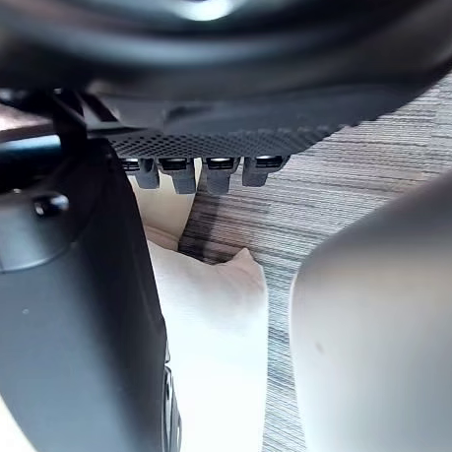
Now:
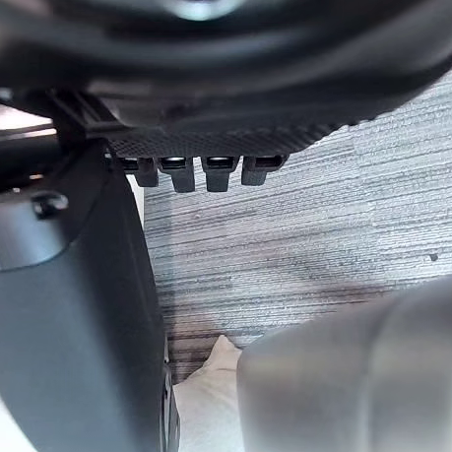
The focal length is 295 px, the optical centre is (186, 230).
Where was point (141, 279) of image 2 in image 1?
on the gripper
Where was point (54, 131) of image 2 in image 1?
on the gripper
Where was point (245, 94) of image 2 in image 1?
on the gripper
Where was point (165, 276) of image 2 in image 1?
hidden
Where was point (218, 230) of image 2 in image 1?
hidden
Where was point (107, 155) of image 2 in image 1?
on the gripper
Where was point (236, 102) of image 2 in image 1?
on the gripper
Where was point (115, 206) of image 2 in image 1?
on the gripper
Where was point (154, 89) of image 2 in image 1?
on the gripper
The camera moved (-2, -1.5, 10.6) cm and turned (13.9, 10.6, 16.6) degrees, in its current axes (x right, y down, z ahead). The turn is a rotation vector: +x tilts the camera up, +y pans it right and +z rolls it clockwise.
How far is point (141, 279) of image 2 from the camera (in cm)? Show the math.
Match in image 1: it moves with the camera, so can't triangulate
Depth by eye ≈ 7.3 cm
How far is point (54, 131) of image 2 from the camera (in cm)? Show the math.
Match in image 1: it moves with the camera, so can't triangulate
Depth by eye ≈ 4.9 cm
